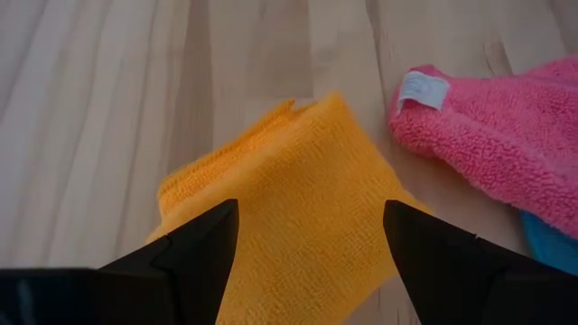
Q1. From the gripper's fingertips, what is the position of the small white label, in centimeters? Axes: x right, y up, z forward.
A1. (6.3, 6.1, 4.9)

